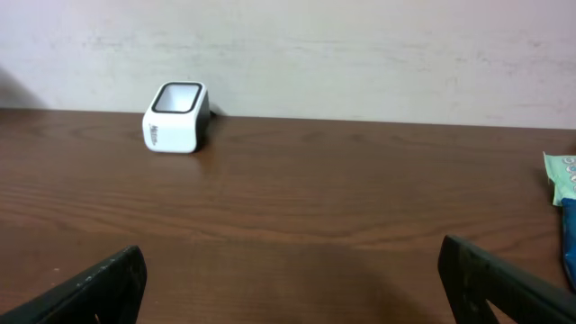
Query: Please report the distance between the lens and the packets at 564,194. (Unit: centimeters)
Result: 37.0 centimeters
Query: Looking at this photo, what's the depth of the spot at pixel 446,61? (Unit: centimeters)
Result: 53.7 centimeters
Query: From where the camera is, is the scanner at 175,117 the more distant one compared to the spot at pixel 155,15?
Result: No
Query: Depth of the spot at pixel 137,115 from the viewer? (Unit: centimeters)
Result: 62.4 centimeters
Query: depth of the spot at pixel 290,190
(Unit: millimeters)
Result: 402 millimeters
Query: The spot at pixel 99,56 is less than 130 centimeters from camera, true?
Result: Yes
